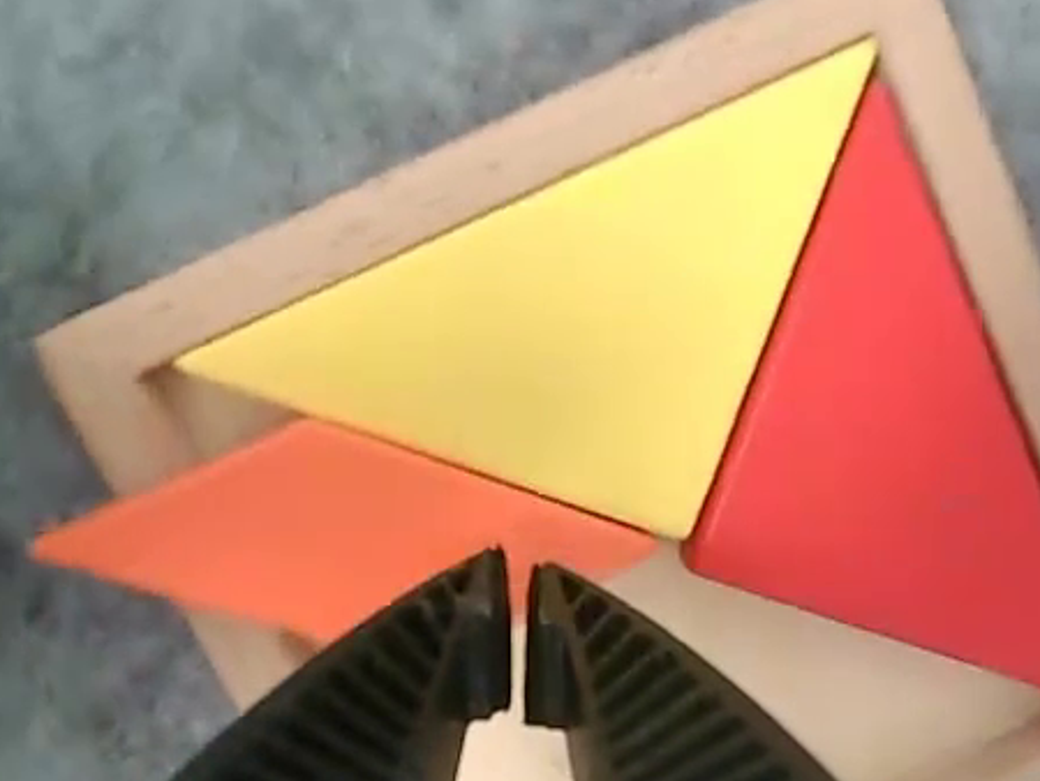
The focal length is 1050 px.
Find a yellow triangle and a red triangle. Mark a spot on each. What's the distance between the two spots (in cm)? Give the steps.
Yellow triangle: pixel (555, 329), depth ≈ 13.5 cm
Red triangle: pixel (900, 447), depth ≈ 14.2 cm
Offset in the image plane ≈ 4.9 cm
Depth offset = 14.2 − 13.5 = 0.7 cm
Straight-line distance = √(offset in the image plane² + depth offset²) = √(4.9² + 0.7²) = 4.9 cm
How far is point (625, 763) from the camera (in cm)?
9.6
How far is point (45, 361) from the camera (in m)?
0.129
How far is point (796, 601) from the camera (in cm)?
14.4
